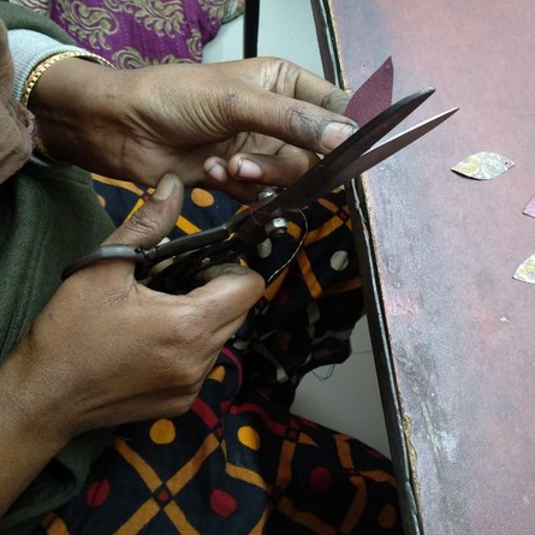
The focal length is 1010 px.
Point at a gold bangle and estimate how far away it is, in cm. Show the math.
Pixel: (53, 61)
Edges: (19, 95), (90, 52)
Size in pixels = sqrt((90 - 19)^2 + (95 - 52)^2) = 83 px
Real size: about 5.0 cm
Distance = focal length * real size / size in pixels = 1010 * 5.0 / 83 = 60.8 cm
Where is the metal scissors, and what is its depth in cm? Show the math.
Pixel: (272, 203)
Edges: (63, 275), (456, 110)
Size in pixels = sqrt((456 - 63)^2 + (275 - 110)^2) = 426 px
Real size: about 22.5 cm
Distance = focal length * real size / size in pixels = 1010 * 22.5 / 426 = 53.3 cm
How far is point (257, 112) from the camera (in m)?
0.56
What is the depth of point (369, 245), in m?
0.56
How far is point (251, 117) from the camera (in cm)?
56.6
